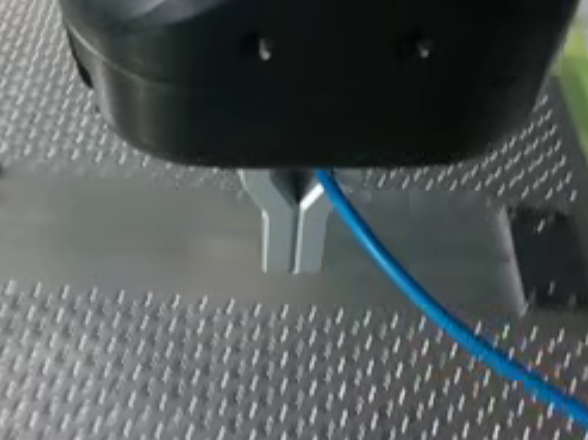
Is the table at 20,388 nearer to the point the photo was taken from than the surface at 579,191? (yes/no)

yes

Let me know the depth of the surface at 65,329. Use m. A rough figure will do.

0.48m

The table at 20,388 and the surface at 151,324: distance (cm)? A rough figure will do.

9cm

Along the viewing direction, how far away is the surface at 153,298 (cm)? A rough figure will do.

50cm

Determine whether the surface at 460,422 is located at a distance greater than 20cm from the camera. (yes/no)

yes

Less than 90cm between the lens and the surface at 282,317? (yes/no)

yes

